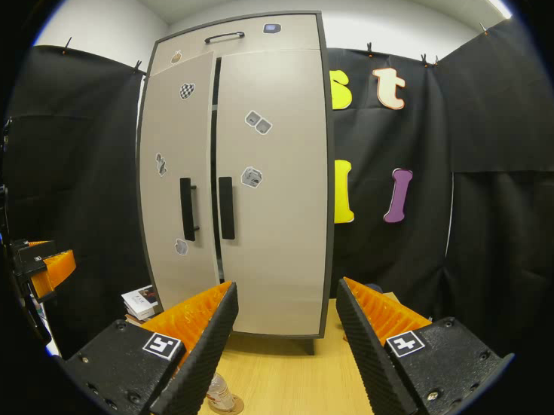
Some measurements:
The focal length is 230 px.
Input: What's the camera depth reading for point (362, 338)?
A) 2.9 centimetres B) 8.4 centimetres C) 5.0 centimetres D) 14.3 centimetres
Output: B
Input: Tell me: point (357, 340) or point (292, 369), which is nearer the camera?
A) point (292, 369) B) point (357, 340)
Output: B
Input: Figure out the depth difference between point (461, 135) and the closer point (325, 262)
A) 29.1 centimetres B) 44.2 centimetres
Output: A
Input: does the camera sit more than 70 centimetres from point (372, 184)
A) Yes B) No
Output: A
Input: What's the spatial distance between point (372, 184) and point (325, 262)?
A) 22.6 centimetres B) 37.5 centimetres C) 62.0 centimetres
Output: C
Input: Range to point (426, 220)?
A) 164.9 centimetres B) 95.1 centimetres
Output: B
Input: What's the length of the vector from point (357, 340) to point (292, 369)?
A) 123.9 centimetres B) 85.6 centimetres C) 59.2 centimetres D) 40.9 centimetres
Output: C
Input: Point (426, 220) and point (362, 338): distance?
A) 21.7 centimetres B) 64.8 centimetres C) 111.7 centimetres D) 37.5 centimetres
Output: C
